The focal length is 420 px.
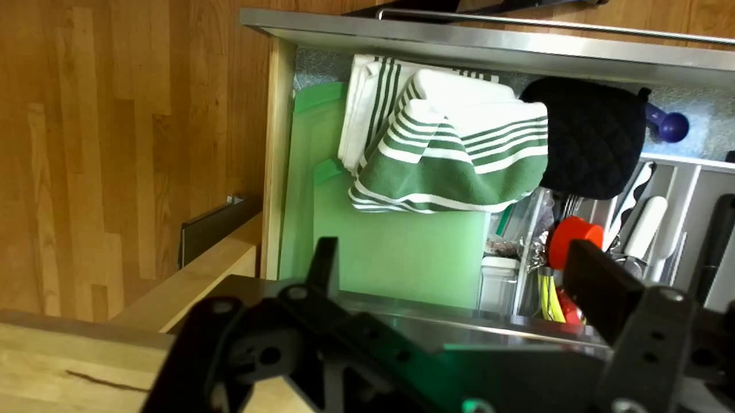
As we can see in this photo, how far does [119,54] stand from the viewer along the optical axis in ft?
4.046

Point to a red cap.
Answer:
[574,236]

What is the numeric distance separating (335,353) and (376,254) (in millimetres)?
607

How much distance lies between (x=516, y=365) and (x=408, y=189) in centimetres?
49.2

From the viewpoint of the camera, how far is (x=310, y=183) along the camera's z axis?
0.691 metres

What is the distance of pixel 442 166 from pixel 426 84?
0.112m

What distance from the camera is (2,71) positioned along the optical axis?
4.228ft

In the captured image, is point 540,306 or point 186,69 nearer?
point 540,306

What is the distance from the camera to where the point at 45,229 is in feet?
4.608

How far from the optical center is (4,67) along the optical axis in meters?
1.285

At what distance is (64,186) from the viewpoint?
1.358 meters

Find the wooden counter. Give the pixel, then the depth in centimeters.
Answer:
[69, 355], 36.3 centimeters

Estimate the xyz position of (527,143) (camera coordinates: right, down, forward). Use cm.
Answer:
(22.4, -9.3, 59.9)

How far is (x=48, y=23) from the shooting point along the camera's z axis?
123.5 centimetres

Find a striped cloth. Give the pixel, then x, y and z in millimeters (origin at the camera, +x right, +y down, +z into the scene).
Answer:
[459, 163], at (120, -60, 568)

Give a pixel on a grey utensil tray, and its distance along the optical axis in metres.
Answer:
(707,186), 0.658 metres

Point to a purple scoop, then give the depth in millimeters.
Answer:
(672, 127), 637 millimeters

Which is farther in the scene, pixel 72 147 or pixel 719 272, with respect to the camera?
pixel 72 147

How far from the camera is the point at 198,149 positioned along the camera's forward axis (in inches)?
50.37

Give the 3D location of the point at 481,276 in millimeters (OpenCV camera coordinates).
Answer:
(194, 120, 737)

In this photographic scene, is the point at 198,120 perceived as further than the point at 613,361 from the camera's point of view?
Yes

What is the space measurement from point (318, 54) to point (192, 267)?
0.382 metres

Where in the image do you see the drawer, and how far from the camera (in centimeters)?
(487,41), 48.0 centimeters
